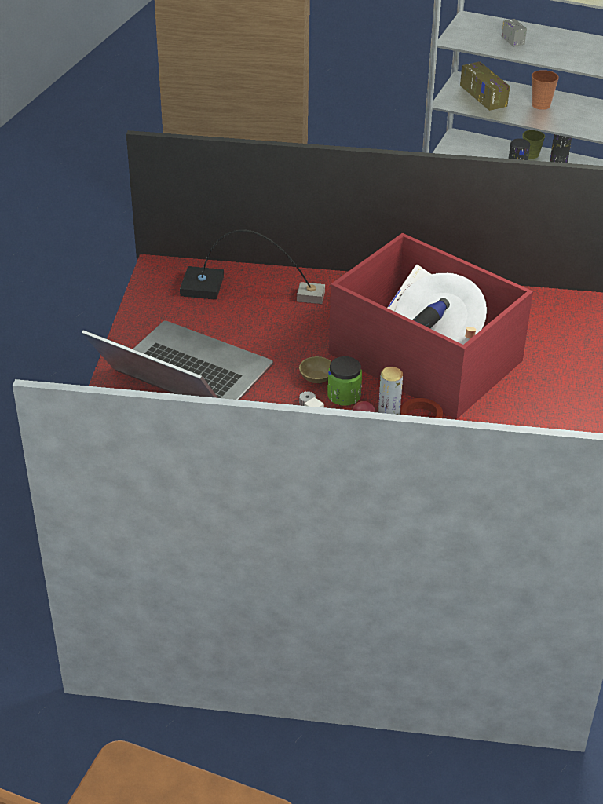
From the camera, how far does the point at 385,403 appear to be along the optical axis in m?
3.234

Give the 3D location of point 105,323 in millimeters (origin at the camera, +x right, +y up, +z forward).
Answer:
(-677, 273, 4635)

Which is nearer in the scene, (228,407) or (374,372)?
(228,407)

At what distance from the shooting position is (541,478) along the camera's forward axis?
108.46 inches

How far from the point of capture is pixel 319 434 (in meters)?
2.755

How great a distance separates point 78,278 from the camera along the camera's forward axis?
190.33 inches

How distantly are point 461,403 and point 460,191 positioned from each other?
62.6 cm

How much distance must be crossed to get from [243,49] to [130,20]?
2.137 meters

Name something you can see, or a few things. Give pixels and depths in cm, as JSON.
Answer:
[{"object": "jar", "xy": [345, 381], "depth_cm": 325.8}, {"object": "laptop", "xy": [190, 354], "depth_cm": 344.1}]

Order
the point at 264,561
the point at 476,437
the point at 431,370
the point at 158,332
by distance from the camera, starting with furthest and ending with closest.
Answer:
1. the point at 158,332
2. the point at 431,370
3. the point at 264,561
4. the point at 476,437

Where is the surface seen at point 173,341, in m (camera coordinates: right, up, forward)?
(-0.333, 0.158, 3.482)

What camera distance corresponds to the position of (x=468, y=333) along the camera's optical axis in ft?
10.712

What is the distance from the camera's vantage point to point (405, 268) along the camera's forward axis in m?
3.547

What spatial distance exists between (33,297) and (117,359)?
5.078 ft

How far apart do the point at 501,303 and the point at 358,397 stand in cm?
44.1

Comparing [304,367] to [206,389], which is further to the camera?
[304,367]

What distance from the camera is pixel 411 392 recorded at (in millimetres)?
3336

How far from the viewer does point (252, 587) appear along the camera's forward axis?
121.58 inches
